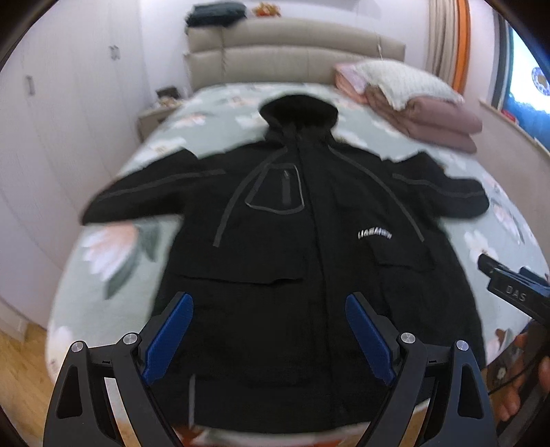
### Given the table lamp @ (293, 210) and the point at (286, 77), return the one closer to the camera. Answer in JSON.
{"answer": null}

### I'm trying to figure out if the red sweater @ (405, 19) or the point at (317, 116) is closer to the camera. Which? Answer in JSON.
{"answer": null}

